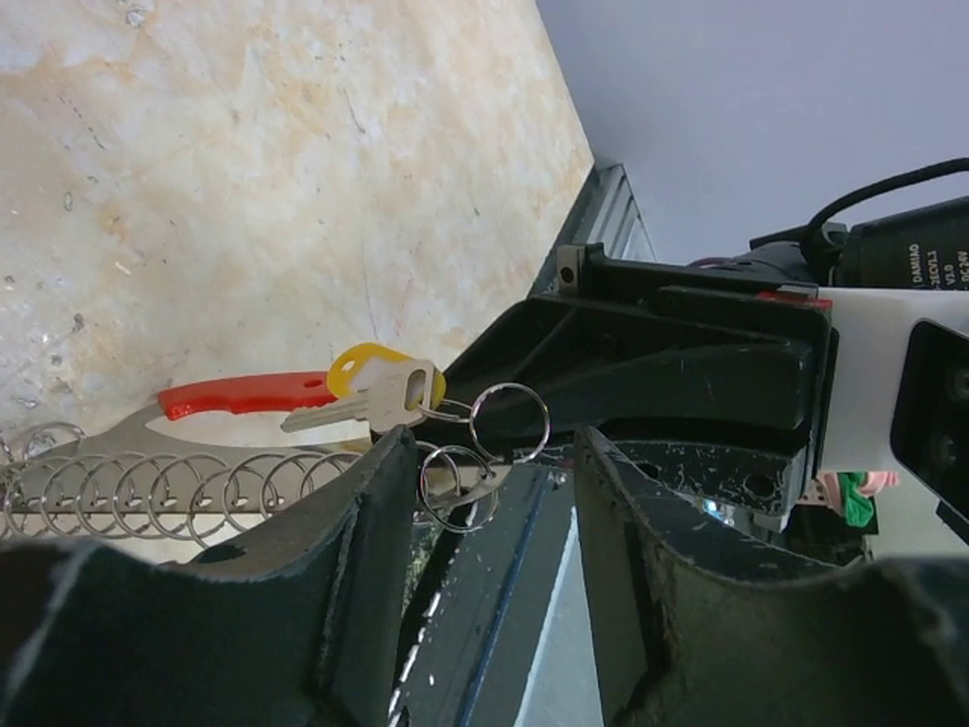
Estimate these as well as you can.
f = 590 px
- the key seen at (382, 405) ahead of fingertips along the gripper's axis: 0.9 in.
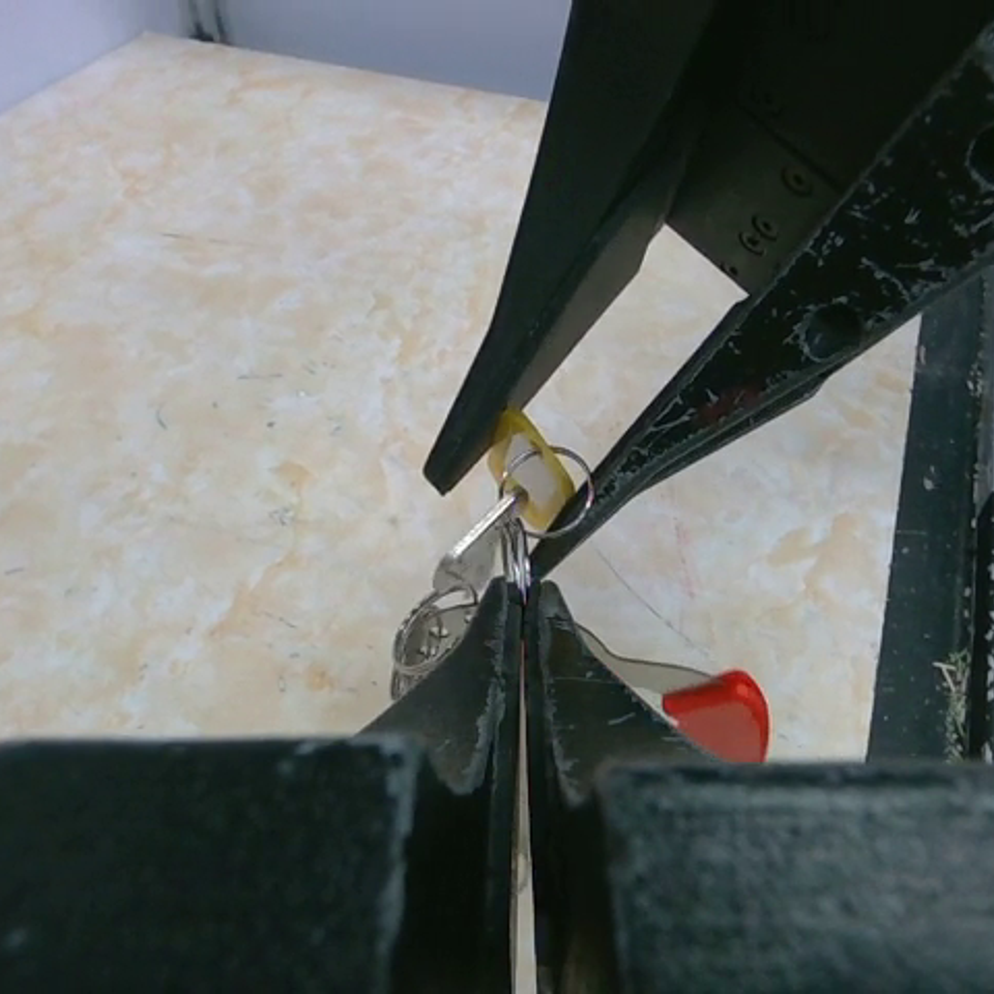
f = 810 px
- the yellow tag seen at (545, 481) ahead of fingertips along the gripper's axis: 0.8 in.
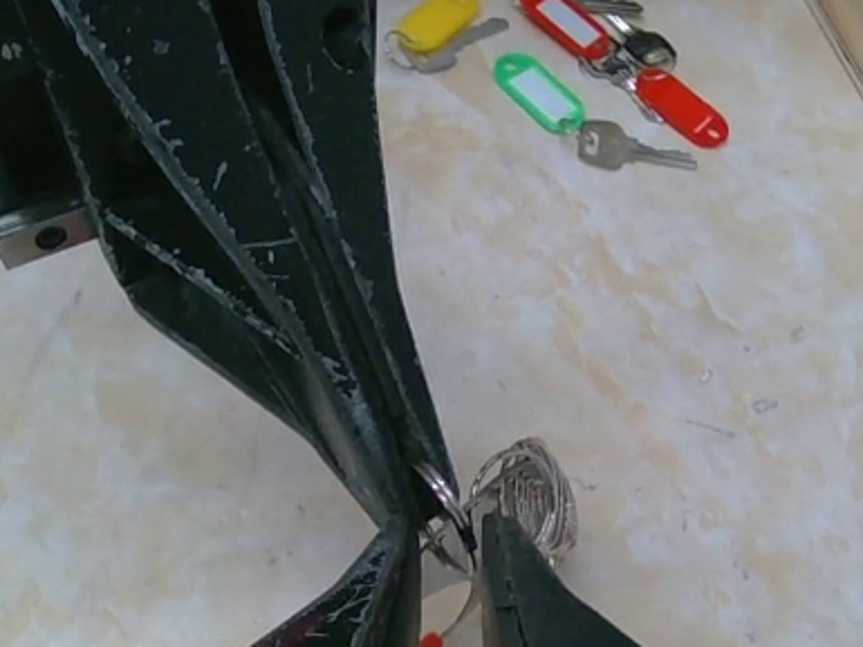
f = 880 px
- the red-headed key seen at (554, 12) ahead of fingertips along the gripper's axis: 12.4 in.
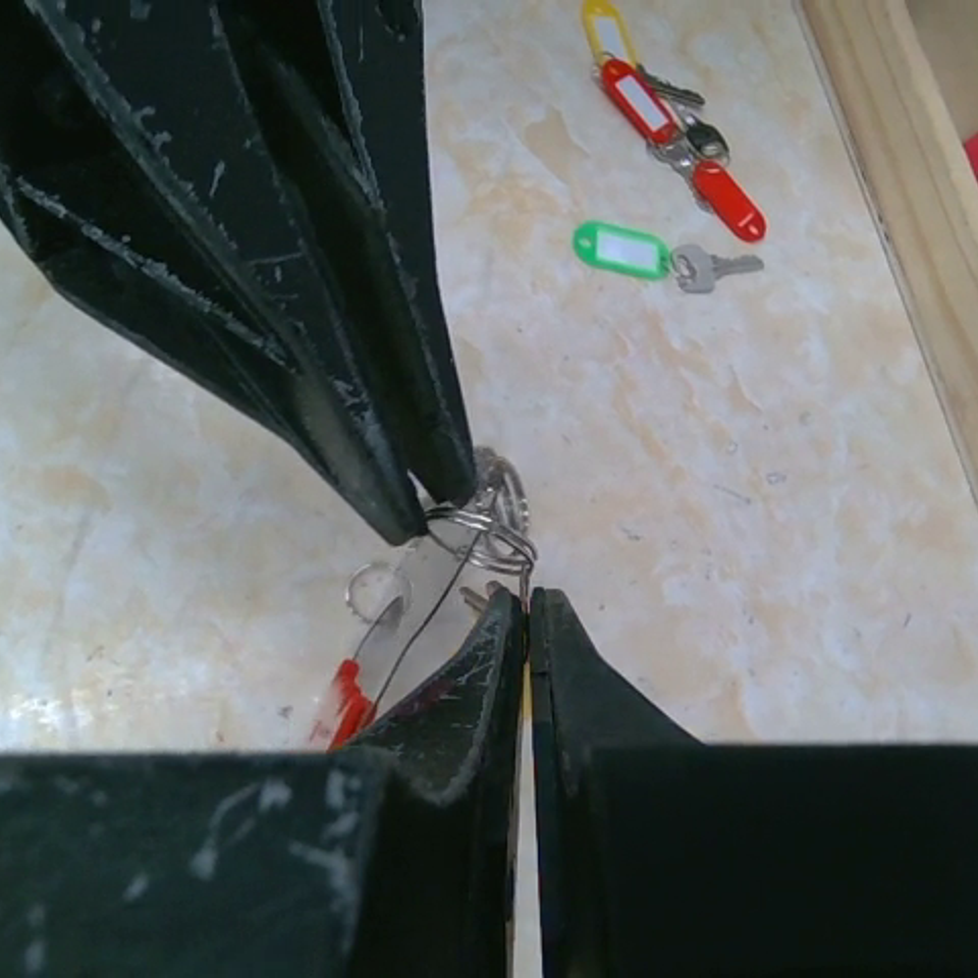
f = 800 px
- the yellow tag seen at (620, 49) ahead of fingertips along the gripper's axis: 13.9 in.
